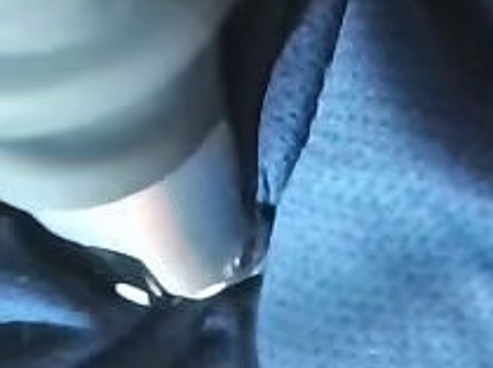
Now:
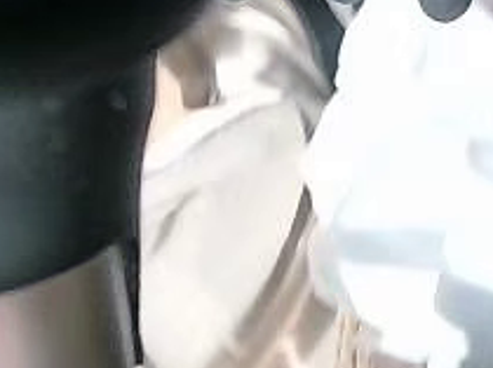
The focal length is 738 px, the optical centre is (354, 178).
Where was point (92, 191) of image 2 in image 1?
on the gripper
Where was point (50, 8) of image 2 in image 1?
on the gripper
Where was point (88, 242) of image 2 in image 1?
on the gripper
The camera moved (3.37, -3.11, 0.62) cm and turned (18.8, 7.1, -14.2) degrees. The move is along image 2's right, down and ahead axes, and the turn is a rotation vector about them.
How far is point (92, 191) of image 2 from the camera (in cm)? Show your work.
In image 1: it moves with the camera, so can't triangulate
Depth by eye ≈ 6.0 cm
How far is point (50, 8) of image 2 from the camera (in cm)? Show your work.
In image 1: it moves with the camera, so can't triangulate
Depth by eye ≈ 5.0 cm
